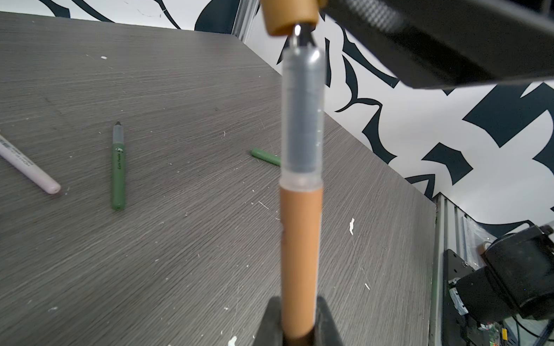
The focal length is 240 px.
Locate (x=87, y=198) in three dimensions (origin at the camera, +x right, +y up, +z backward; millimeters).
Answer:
(-181, -23, -239)

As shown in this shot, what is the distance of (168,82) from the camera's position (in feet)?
1.39

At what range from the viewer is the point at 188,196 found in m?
0.29

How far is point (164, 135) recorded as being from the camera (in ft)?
1.10

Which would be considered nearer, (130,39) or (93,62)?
(93,62)

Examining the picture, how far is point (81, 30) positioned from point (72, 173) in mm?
301

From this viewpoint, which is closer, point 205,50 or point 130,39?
point 130,39

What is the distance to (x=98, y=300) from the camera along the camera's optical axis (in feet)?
0.62

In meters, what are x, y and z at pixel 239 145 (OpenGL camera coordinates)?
(-0.059, 0.042, -0.391)

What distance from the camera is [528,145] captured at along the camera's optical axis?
47.9 cm

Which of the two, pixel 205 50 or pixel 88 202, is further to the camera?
pixel 205 50

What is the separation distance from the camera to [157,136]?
330mm

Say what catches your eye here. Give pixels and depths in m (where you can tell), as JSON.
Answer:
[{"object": "orange cap", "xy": [290, 0]}, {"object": "table", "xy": [167, 267], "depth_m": 0.225}, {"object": "orange pen", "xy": [299, 239], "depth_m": 0.061}]

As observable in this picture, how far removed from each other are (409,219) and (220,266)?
39.3cm

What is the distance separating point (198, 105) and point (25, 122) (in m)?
0.21

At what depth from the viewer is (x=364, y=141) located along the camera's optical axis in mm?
680

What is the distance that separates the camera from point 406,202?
50.5 centimetres

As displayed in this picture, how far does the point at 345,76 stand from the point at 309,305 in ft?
2.21
